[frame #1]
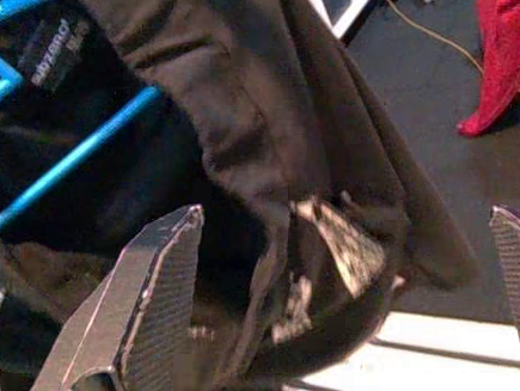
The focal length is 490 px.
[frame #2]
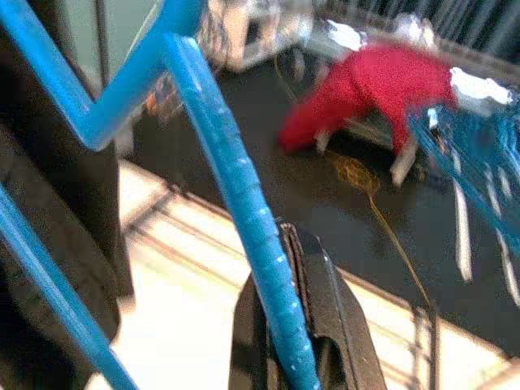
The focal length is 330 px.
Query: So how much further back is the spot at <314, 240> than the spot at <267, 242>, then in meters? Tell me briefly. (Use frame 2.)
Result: Just about 0.025 meters.
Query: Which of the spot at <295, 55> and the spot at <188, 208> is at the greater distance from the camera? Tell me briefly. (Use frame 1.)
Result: The spot at <295, 55> is farther.
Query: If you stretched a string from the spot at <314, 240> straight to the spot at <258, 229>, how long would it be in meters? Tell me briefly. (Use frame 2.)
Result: They're about 0.030 meters apart.
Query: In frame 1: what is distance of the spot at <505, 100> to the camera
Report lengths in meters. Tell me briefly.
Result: I'd estimate 1.171 meters.
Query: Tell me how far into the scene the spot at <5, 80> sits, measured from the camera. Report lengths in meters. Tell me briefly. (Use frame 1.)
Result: 0.239 meters.
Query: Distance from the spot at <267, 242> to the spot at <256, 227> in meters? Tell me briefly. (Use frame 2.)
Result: Around 0.004 meters, point to point.
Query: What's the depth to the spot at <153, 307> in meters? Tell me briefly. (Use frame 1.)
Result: About 0.083 meters.
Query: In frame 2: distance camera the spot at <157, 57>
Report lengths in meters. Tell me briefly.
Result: The spot at <157, 57> sits about 0.063 meters away.
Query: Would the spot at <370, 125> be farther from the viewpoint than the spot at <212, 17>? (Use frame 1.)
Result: yes
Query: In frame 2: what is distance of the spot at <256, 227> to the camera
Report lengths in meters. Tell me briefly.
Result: It's roughly 0.060 meters from the lens.
